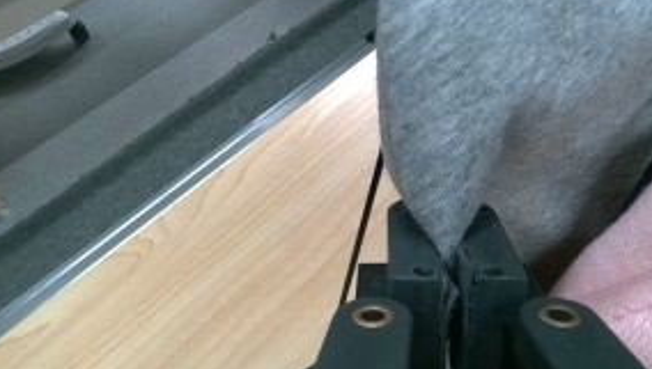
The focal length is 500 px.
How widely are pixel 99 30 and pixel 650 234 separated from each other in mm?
1804

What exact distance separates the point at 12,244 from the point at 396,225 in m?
1.34

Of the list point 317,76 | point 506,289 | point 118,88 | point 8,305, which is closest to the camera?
point 506,289

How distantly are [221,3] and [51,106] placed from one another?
576mm

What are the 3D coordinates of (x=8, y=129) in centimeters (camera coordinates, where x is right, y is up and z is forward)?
(-85.3, 14.6, 146.6)

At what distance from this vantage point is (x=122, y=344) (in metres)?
0.33

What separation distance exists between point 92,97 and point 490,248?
1563mm

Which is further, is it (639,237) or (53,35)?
(53,35)

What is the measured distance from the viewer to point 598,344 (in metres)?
0.06

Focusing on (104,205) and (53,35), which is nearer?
(104,205)

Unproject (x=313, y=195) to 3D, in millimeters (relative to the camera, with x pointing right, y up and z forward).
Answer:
(-8, -9, 362)

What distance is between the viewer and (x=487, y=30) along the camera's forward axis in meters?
0.08

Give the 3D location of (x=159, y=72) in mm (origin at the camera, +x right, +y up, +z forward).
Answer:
(-460, 314, 1482)

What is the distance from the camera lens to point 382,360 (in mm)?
62

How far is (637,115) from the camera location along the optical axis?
4.49 inches

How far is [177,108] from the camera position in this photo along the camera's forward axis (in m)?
1.37

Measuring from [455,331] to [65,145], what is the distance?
1.47 m

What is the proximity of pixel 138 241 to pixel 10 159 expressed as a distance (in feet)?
4.03

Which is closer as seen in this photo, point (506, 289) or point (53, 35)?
point (506, 289)

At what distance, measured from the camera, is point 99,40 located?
64.55 inches

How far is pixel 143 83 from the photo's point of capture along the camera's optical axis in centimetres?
146.8

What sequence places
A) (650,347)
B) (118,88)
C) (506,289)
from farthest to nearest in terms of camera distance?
1. (118,88)
2. (650,347)
3. (506,289)

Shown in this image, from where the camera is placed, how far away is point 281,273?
329 mm
